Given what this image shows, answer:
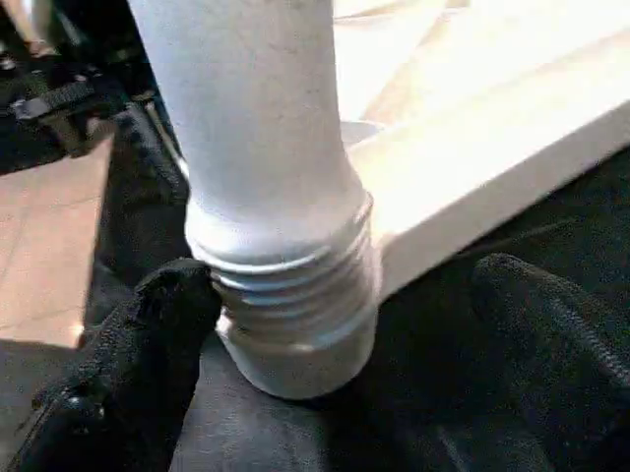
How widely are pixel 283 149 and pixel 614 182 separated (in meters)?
0.223

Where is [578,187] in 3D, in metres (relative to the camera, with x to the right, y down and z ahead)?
(0.148, -0.028, 0.214)

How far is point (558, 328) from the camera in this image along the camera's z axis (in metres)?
0.066

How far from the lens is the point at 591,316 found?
0.064 metres

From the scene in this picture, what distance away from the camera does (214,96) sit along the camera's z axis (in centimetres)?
7.2

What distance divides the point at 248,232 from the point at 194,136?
0.077 feet

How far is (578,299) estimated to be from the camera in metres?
0.068

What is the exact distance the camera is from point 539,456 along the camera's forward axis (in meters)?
0.123

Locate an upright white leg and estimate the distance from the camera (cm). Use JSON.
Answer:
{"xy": [266, 167], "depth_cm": 8.0}

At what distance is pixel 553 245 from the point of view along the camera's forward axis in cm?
19.0

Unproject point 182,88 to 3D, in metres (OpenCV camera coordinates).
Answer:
(-0.025, -0.029, 0.075)

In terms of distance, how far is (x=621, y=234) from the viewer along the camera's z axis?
19.1 centimetres

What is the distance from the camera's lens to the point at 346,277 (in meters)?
0.100

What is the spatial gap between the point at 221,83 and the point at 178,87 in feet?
0.036

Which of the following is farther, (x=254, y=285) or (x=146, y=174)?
(x=146, y=174)

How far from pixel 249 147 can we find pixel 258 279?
3.1cm

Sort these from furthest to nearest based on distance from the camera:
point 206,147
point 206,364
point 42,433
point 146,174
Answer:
point 146,174
point 206,364
point 206,147
point 42,433

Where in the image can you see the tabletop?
(491, 157)

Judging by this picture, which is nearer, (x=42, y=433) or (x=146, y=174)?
(x=42, y=433)
